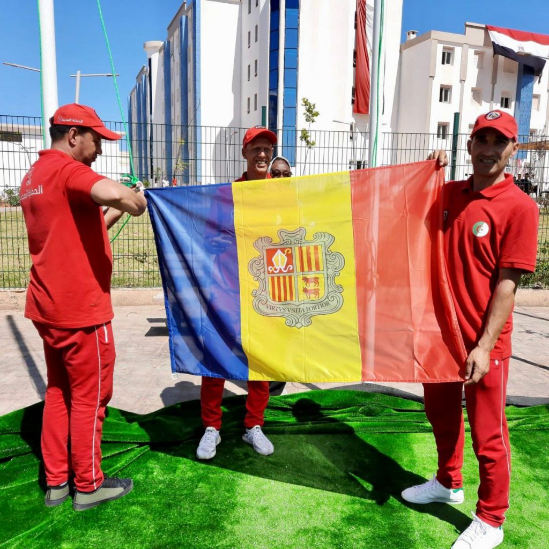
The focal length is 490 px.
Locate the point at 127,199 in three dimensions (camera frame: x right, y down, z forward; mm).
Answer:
(-707, -363, 2363)

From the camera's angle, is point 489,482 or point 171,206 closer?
point 489,482

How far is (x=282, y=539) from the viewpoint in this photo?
2.52 meters

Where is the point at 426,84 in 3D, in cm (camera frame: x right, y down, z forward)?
(1200, -1497, 3869)

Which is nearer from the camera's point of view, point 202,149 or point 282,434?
point 282,434

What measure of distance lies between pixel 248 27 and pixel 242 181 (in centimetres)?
4439

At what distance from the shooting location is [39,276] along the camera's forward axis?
2.55m

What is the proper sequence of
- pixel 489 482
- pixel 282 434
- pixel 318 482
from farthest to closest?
pixel 282 434 > pixel 318 482 > pixel 489 482

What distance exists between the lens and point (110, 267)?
2.73m

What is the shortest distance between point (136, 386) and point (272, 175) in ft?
7.58

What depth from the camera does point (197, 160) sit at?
807 cm

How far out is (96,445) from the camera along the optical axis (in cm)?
272

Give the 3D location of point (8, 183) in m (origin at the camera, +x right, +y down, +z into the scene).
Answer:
(-3.75, -1.28, 6.91)

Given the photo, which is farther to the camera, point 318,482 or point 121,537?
point 318,482

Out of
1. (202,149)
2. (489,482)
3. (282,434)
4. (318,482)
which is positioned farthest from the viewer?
(202,149)

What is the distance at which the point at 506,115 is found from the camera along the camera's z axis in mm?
2334

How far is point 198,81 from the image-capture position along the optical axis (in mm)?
42219

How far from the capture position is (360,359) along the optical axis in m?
2.87

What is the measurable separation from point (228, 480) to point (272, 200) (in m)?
1.75

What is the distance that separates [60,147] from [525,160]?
928 centimetres

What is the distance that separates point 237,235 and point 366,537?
1.83 m

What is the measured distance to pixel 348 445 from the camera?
3.50 meters

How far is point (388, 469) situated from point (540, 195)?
24.3 feet
